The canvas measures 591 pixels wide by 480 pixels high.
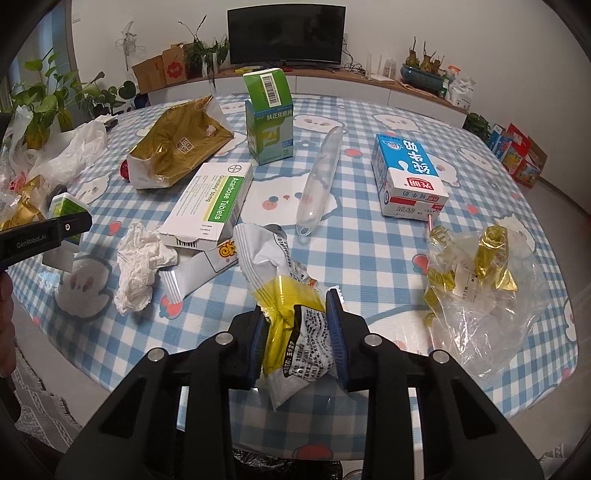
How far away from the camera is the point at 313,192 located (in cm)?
24.0

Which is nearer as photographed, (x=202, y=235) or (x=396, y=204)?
(x=202, y=235)

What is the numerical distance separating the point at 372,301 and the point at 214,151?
0.900 feet

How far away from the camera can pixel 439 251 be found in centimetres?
16.6

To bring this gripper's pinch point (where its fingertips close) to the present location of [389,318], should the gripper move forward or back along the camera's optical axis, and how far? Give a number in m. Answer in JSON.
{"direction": "forward", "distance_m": 0.034}

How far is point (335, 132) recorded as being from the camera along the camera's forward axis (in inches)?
11.85

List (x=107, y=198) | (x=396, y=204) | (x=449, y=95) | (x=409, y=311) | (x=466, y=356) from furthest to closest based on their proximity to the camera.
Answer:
1. (x=449, y=95)
2. (x=107, y=198)
3. (x=396, y=204)
4. (x=409, y=311)
5. (x=466, y=356)

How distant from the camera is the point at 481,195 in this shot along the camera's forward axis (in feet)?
0.887

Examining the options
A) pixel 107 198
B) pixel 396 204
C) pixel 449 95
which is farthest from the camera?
pixel 449 95

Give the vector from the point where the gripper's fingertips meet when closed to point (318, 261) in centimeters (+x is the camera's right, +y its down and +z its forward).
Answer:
(1.4, -1.9, 6.4)

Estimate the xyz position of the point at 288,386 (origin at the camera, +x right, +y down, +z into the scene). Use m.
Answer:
(-0.006, 0.069, 0.091)

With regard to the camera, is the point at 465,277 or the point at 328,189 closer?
the point at 465,277

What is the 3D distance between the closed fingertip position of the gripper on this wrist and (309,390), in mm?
65

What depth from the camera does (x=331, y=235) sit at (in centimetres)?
21.0

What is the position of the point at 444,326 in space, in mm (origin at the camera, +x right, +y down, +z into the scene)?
(100, 61, 129)

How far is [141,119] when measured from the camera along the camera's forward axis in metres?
0.417

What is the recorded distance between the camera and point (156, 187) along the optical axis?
221mm

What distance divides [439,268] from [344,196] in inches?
5.02

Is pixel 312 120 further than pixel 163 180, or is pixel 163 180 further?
pixel 312 120

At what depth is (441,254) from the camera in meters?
0.164

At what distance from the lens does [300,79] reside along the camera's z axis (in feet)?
3.647

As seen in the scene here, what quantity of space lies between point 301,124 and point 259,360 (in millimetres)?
369

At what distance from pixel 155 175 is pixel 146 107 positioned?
0.527 meters

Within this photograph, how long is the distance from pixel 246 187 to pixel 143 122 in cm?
44.1

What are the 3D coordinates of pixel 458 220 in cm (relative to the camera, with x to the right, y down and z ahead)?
(19.5, -2.5, 23.3)

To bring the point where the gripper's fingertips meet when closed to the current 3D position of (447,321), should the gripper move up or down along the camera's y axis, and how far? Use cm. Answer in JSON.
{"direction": "down", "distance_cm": 1.9}

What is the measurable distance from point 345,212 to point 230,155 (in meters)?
0.178
